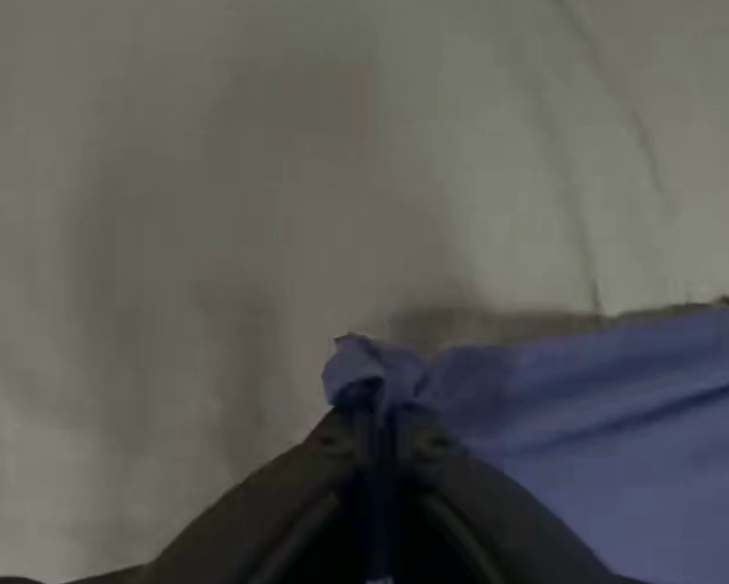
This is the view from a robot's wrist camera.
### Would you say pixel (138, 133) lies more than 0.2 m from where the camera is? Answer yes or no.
No.

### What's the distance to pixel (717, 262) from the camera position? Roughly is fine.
0.16 m.

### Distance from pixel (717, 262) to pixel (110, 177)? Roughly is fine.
0.20 m.

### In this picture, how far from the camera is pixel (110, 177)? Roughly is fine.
0.15 m.

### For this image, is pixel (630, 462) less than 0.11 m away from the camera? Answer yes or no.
No.

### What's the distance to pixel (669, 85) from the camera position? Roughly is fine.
0.17 m.

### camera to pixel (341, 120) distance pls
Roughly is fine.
0.15 m.

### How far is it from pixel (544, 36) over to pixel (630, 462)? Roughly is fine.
0.16 m.

